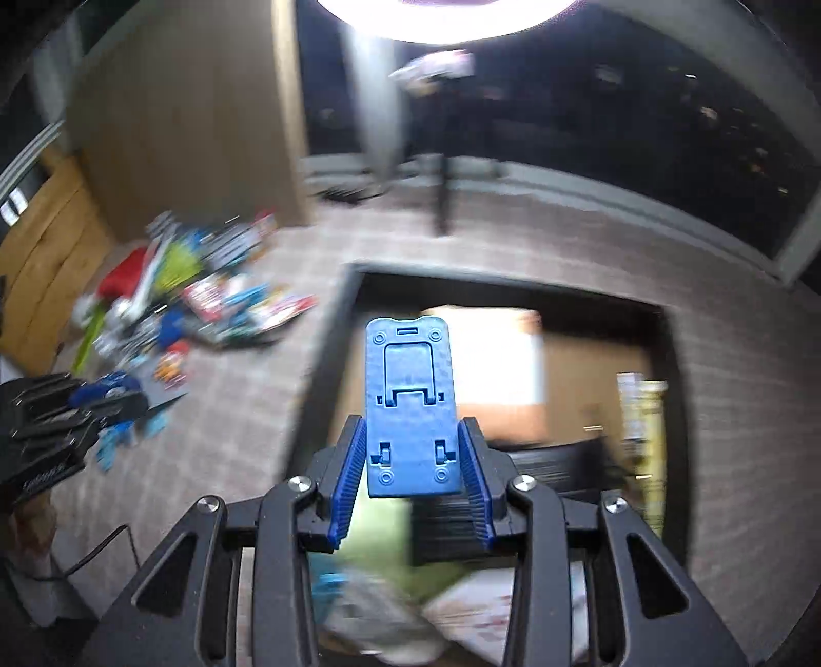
Is the 7.1 centimetres finger gap too small to fit the flat blue plastic phone stand @ (x=409, y=406)?
Nope.
does moving the flat blue plastic phone stand @ (x=409, y=406) to the container @ (x=329, y=359) mean bringing it closer to the camera or farther from the camera?
Farther.
